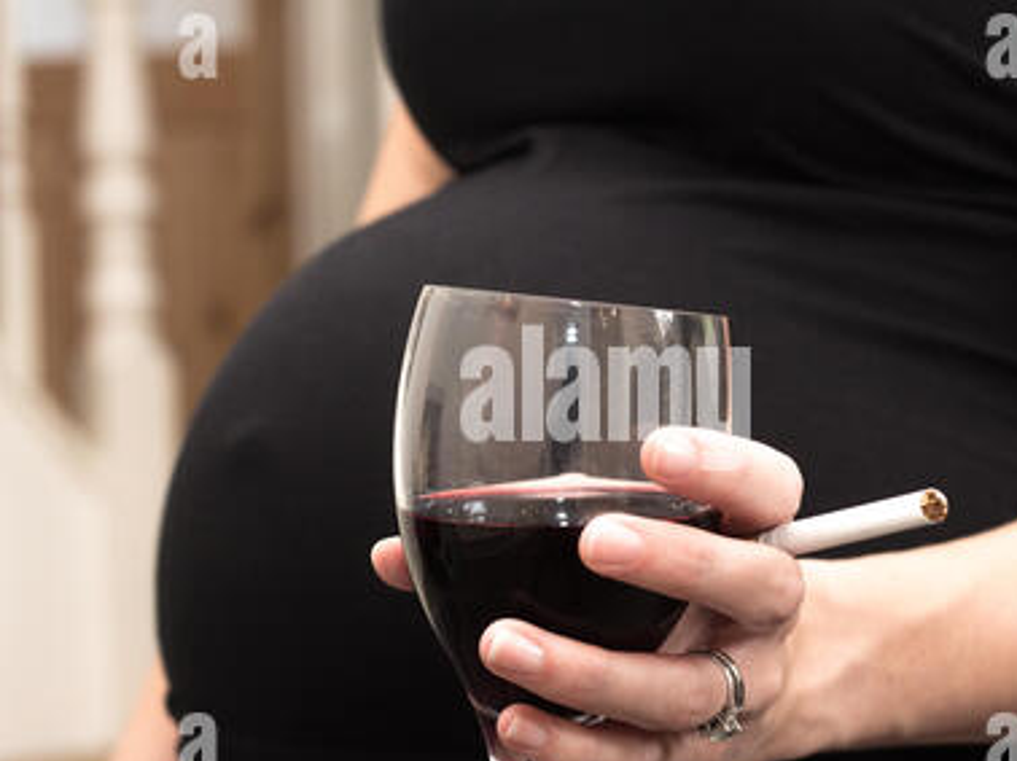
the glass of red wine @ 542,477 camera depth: 0.513 metres
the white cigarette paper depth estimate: 0.512 metres
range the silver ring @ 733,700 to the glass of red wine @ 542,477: 0.077 metres
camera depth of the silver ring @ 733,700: 0.540 metres
